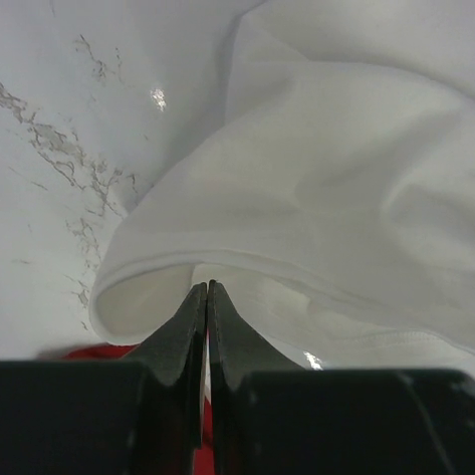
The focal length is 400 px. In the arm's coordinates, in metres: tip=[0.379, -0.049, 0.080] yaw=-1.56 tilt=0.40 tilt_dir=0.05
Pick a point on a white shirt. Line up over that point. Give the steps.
White shirt: pixel (334, 200)
Going straight down, the gripper lands at: (208, 247)
Offset right in the picture ≈ 0.061 m
Offset up in the picture ≈ 0.014 m
Picture right, in the arm's axes = (cos(yaw), sin(yaw)) = (cos(-1.56), sin(-1.56)) = (0.011, -1.000)
Picture up, in the arm's axes = (-sin(yaw), cos(yaw)) = (1.000, 0.011)
Move = offset right × picture right + offset up × picture up = 0.061 × (0.011, -1.000) + 0.014 × (1.000, 0.011) = (0.015, -0.061) m
Target = tip + move = (0.379, -0.049) + (0.015, -0.061) = (0.394, -0.110) m
Distance to move = √(0.015² + (-0.061)²) = 0.063 m
Lined up before moving (within 0.02 m)? 0.063 ≥ 0.02, so no
